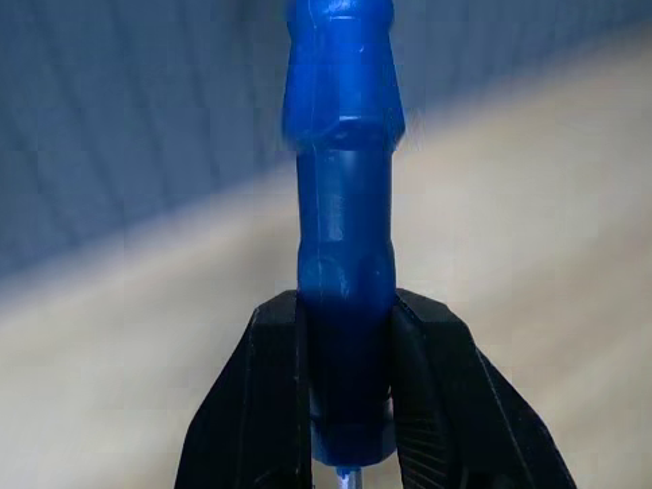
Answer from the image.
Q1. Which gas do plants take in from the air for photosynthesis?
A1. Carbon dioxide

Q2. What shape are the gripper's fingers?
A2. Angular, narrowing towards the tips

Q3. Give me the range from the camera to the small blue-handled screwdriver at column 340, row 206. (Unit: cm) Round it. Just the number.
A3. 9

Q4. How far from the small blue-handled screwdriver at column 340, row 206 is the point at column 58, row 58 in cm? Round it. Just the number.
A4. 17

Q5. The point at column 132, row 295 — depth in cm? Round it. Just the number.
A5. 25

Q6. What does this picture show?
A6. Two black gripper fingers are holding a blue plastic handle with a thin shaft at its lower end, in front of a blurry blue and beige background.

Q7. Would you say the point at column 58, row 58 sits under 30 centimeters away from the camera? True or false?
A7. True

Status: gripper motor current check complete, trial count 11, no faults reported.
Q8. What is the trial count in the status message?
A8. The trial count is 11.

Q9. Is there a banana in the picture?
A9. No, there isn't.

